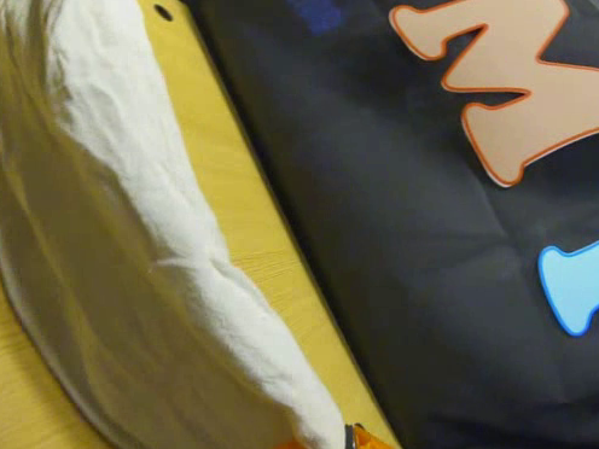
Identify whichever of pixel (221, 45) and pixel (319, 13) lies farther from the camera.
Pixel (221, 45)
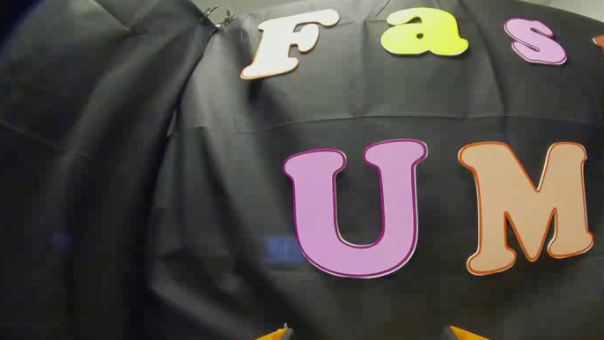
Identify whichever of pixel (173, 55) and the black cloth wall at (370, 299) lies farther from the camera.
Pixel (173, 55)
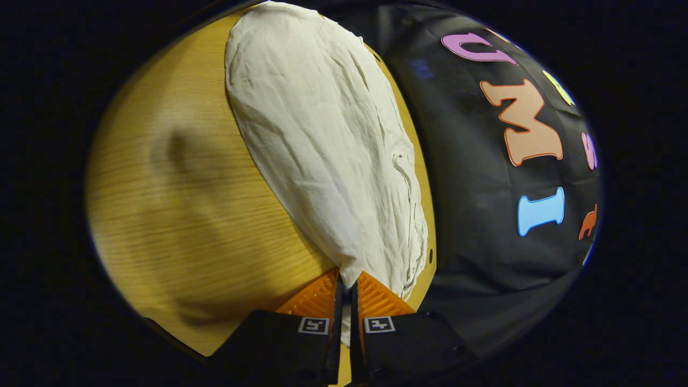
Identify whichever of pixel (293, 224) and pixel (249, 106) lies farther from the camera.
Pixel (293, 224)
